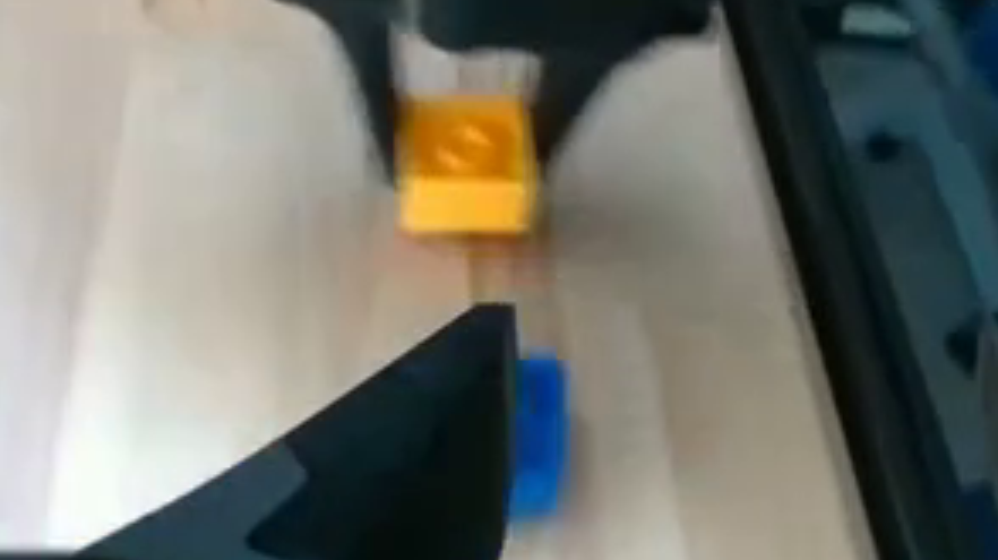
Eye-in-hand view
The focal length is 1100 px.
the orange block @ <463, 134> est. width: 4 centimetres
